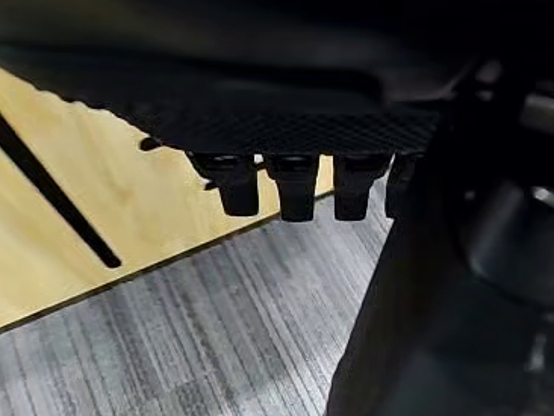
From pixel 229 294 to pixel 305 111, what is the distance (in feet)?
1.960

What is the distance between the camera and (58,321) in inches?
25.06

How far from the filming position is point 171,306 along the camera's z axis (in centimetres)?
64.0

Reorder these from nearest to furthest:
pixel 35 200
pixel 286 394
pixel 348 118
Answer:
pixel 348 118 < pixel 35 200 < pixel 286 394

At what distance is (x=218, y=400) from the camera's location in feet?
1.887

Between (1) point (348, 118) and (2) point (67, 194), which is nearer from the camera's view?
(1) point (348, 118)

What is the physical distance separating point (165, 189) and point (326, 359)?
30.4cm

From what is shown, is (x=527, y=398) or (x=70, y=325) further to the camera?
(x=70, y=325)

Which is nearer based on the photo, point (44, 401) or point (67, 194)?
point (67, 194)

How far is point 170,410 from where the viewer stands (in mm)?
572

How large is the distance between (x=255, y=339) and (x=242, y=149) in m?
0.561

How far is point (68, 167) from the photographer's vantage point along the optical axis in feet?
1.285

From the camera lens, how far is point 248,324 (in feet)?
2.040

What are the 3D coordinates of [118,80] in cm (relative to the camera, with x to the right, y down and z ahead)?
(-2.0, -1.6, 6.5)

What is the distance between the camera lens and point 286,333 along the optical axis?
0.613m

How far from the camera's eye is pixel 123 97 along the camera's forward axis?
0.069 metres

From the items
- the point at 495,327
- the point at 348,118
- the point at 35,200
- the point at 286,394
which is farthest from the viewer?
the point at 286,394

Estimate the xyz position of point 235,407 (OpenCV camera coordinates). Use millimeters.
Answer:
(-54, 258, 570)

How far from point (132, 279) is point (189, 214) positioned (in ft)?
0.591

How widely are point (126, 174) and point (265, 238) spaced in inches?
11.41

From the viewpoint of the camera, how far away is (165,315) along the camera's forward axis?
0.634m

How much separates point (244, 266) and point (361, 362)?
607 mm

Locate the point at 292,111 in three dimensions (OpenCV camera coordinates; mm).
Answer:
(3, -13, 67)
